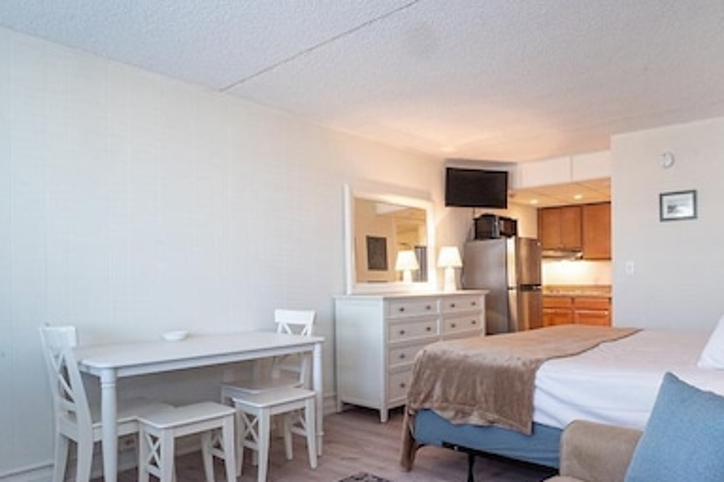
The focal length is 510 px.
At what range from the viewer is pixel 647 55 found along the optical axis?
9.52 feet

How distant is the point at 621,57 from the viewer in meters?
2.95

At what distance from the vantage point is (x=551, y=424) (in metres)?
2.20

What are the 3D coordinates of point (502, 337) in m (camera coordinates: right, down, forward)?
(0.93, 0.64, 3.16)

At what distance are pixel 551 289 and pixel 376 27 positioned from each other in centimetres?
542

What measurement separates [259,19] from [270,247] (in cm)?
174

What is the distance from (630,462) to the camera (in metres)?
1.41

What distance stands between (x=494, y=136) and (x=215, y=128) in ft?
7.83

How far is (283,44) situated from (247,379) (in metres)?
2.27

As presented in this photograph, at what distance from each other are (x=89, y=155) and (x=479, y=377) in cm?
259

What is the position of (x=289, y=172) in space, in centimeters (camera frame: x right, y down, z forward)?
(-54, -53, 422)

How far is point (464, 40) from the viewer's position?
113 inches

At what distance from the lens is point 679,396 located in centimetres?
135

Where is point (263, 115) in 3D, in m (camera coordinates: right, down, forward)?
(-0.71, -0.94, 4.10)

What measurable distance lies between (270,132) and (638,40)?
2.65 m

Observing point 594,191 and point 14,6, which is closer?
point 14,6

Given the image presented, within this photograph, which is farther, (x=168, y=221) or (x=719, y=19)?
(x=168, y=221)

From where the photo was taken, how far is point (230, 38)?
3.03 meters

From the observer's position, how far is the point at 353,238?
4585 millimetres

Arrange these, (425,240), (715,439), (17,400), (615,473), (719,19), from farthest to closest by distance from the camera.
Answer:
(425,240) → (17,400) → (719,19) → (615,473) → (715,439)

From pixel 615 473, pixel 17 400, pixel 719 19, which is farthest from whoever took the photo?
pixel 17 400

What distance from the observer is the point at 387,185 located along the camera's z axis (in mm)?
4917

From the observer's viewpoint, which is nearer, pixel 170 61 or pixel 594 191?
pixel 170 61
